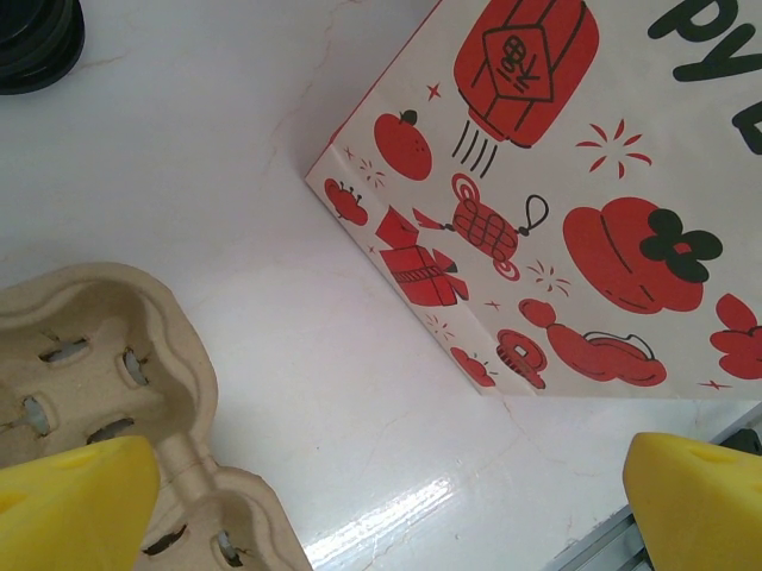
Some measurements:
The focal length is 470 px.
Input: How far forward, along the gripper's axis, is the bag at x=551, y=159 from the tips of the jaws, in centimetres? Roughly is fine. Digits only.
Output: 11
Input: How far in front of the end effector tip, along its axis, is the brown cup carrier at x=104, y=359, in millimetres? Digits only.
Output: 128
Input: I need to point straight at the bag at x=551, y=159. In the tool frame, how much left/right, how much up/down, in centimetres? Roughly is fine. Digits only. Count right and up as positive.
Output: [6, 4]
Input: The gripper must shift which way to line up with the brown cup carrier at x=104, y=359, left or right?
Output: left
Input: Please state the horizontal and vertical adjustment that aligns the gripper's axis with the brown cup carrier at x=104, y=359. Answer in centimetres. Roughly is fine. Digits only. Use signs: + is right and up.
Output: [-15, -7]
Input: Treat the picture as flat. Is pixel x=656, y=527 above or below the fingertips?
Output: below
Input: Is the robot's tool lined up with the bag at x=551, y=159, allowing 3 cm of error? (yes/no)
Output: no
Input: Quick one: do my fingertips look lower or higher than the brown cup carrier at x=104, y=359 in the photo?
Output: lower
